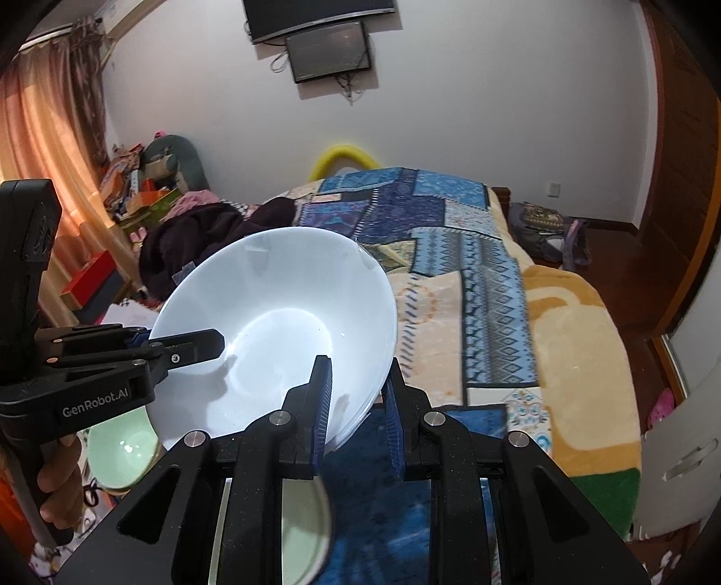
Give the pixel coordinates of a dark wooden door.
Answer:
(685, 135)

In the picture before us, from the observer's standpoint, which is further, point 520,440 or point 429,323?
point 429,323

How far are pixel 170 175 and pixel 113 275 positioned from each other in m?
0.765

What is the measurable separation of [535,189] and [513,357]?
146.8 cm

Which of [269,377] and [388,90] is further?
[388,90]

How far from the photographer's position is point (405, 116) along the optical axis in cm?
111.4

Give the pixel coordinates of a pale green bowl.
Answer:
(122, 446)

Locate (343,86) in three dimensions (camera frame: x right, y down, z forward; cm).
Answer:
(-4.4, -101.1, 103.8)

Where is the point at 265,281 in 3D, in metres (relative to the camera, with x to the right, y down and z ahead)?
(-0.054, -0.011, 0.166)

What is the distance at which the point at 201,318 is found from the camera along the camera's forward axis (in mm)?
154

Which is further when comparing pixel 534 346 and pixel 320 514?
pixel 534 346

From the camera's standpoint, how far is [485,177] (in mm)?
1255

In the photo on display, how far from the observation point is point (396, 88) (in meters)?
1.017

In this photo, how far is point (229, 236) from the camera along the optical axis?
0.717 meters

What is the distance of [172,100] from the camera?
1.063 meters

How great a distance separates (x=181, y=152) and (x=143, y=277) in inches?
36.05

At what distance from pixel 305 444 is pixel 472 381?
0.224 metres

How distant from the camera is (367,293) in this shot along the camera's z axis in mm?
136

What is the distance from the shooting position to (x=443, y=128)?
1124 mm
